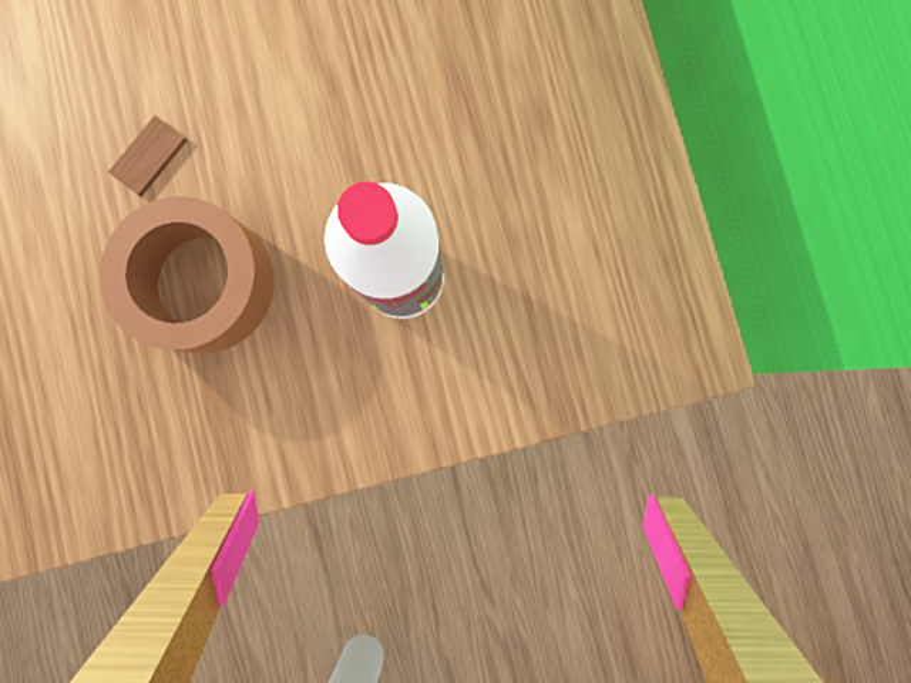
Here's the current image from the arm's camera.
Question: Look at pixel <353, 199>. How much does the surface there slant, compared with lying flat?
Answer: About 0 deg

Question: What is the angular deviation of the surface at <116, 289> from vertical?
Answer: About 90 deg

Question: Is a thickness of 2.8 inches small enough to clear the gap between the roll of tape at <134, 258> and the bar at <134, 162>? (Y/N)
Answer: N

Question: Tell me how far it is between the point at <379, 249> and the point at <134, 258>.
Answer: About 9.4 inches

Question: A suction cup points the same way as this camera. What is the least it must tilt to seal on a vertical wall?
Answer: About 86 deg

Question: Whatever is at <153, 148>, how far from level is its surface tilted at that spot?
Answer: About 0 deg

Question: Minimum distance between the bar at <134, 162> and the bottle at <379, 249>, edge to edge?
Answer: About 7.1 inches

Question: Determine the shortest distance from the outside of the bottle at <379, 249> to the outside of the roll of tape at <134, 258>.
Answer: About 2.8 inches

